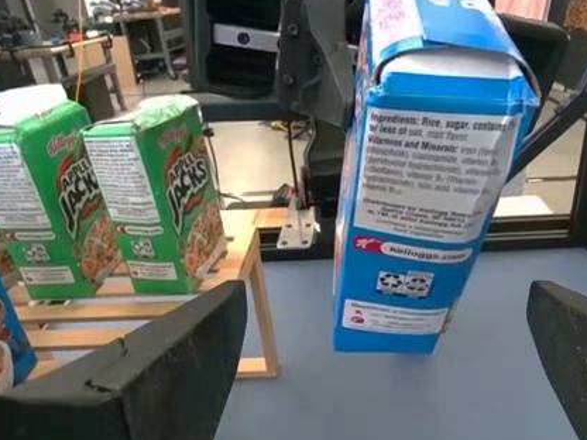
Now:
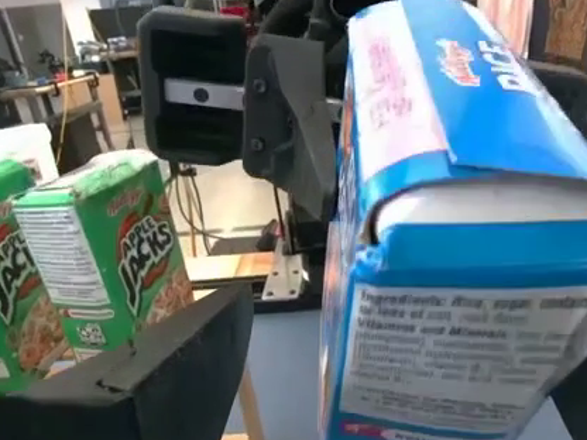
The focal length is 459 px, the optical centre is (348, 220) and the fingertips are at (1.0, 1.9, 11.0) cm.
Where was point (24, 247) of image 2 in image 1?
[85, 175]
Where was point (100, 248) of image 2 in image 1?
[154, 174]
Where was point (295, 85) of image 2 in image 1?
[322, 28]
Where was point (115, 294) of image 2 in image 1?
[164, 214]
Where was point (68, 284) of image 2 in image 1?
[126, 203]
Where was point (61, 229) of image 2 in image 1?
[123, 156]
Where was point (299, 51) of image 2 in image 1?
[326, 1]
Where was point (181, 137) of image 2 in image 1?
[225, 74]
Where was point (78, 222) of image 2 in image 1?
[137, 150]
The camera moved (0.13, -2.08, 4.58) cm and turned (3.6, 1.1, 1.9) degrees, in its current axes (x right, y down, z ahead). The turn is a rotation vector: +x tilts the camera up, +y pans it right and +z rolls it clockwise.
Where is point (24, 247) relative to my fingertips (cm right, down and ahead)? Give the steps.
Match in image 1: (85, 175)
Lens distortion: small
With the camera's turn undone = (85, 175) rotated by (-3.6, -1.1, -1.9) degrees = (73, 213)
Disparity in x = 73 - 24 = 49 px
Pixels from centre = 73 - 348 = -275 px
Depth = (focal length * move right - pixels from centre * move ahead) / disparity = (459 * 0.13 - (-275) * 4.58) / 49 = (59.67 - (-1259.5)) / 49 = 1319.17 / 49 = 26.9 cm
Right of the camera: about -19.2 cm
Down from the camera: about 1.6 cm
From the fingertips = (right, down, depth) - fingertips = (-19.2, 1.6, 26.9) - (1.0, 1.9, 11.0) = (-20.2, -0.3, 15.9) cm
Between the fingers? no
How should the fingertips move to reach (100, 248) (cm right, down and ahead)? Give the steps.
Match in image 1: (154, 174)
Lens distortion: small
With the camera's turn undone = (154, 174) rotated by (-3.6, -1.1, -1.9) degrees = (143, 209)
Disparity in x = 143 - 100 = 43 px
Pixels from centre = 143 - 348 = -205 px
Depth = (focal length * move right - pixels from centre * move ahead) / disparity = (459 * 0.13 - (-205) * 4.58) / 43 = (59.67 - (-938.9)) / 43 = 998.57 / 43 = 23.2 cm
Right of the camera = (x - centre x) * depth / focal length = (100 - 348) * 23.2 / 459 = -12.5 cm
Down from the camera = (y - centre y) * depth / focal length = (248 - 220) * 23.2 / 459 = 1.4 cm
From the fingertips = (right, down, depth) - fingertips = (-12.5, 1.4, 23.2) - (1.0, 1.9, 11.0) = (-13.5, -0.5, 12.2) cm
Between the fingers? no
